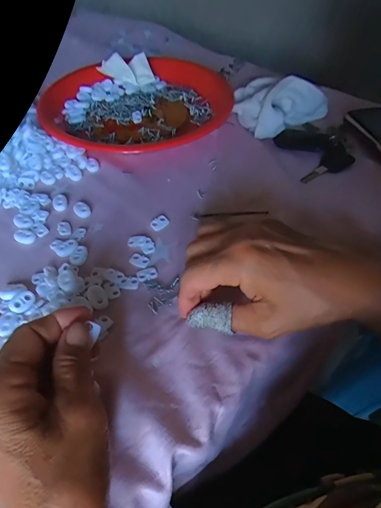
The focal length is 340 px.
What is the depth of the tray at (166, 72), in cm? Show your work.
Opposite edges: (38, 120), (233, 94)
Real size ~ 27.1 cm
Size in the image = sqrt((233 - 38)**2 + (120 - 94)**2) = 197 px
Depth = focal length * real size / size in the image = 340 * 27.1 / 197 = 46.8 cm
